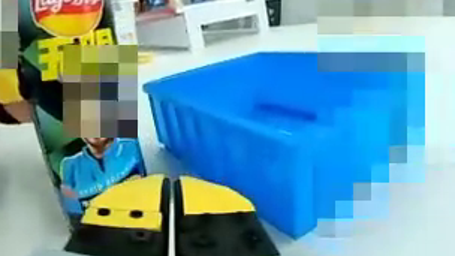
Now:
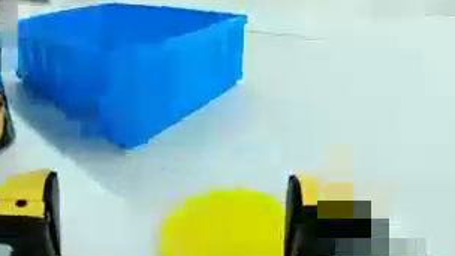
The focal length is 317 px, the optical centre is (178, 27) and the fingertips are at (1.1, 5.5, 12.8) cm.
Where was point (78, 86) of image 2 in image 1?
[237, 161]
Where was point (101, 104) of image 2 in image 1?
[265, 186]
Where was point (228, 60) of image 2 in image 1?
[403, 116]
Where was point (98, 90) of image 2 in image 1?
[262, 168]
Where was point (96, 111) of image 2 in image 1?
[259, 193]
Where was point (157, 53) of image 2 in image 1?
[330, 124]
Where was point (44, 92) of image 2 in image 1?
[194, 165]
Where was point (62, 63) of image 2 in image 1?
[214, 133]
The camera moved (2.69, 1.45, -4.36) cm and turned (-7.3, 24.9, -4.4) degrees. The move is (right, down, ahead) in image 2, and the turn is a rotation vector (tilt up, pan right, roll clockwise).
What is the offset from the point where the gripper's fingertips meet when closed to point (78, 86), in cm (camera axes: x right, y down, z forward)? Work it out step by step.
Match in image 1: (237, 161)
Lens distortion: too large to triangulate
Depth ≈ 24.3 cm
Right of the camera ≈ -8.0 cm
Down from the camera ≈ 4.7 cm
From the fingertips = (right, down, depth) − fingertips = (-8.0, 4.7, 24.3) − (1.1, 5.5, 12.8) = (-9.1, -0.8, 11.5) cm
Would closing now pinch that exact spot? no
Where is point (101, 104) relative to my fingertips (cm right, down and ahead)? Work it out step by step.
Match in image 1: (265, 186)
Lens distortion: too large to triangulate
Depth ≈ 22.5 cm
Right of the camera ≈ -5.7 cm
Down from the camera ≈ 5.6 cm
From the fingertips = (right, down, depth) − fingertips = (-5.7, 5.6, 22.5) − (1.1, 5.5, 12.8) = (-6.8, 0.1, 9.7) cm
Would closing now pinch that exact spot? no
